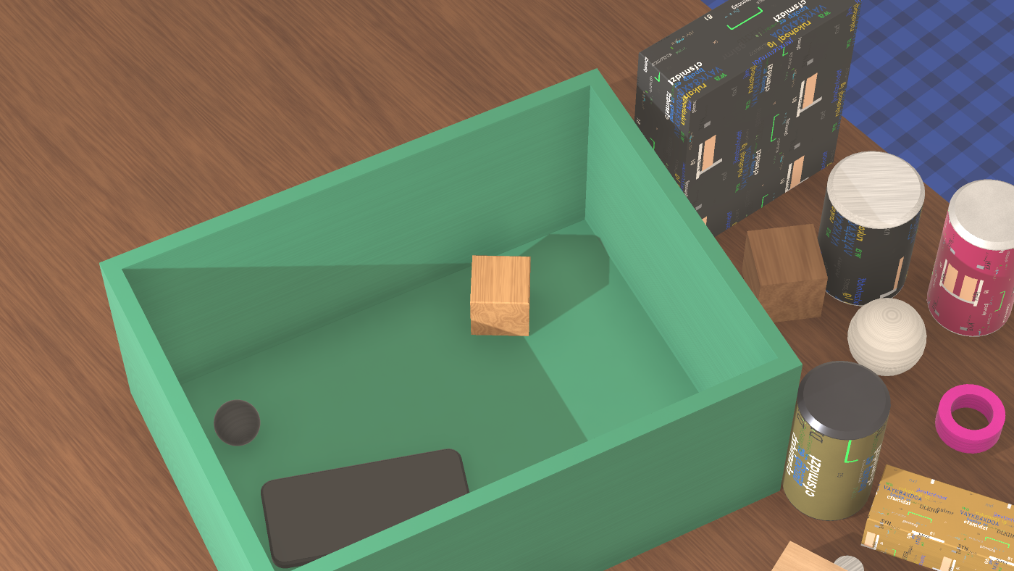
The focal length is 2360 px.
- Let me know the depth of the can located at (835, 440). Give it in meters. A rough figure will do. Return JSON.
- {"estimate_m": 1.6}
- Quick sanity check: the point at (592, 101) more than 4.2 m out from the camera? Return JSON.
- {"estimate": false}
- distance the block located at (786, 272) and the can located at (835, 440)
Give it in meters. A rough figure will do. Return JSON.
- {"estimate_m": 0.2}
- How much distance separates the camera from the block located at (786, 272)? Give it in meters. A rough figure will do. Return JSON.
- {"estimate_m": 1.8}
- depth of the point at (652, 158)
Give it in meters. A rough figure will do. Return JSON.
- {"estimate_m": 1.7}
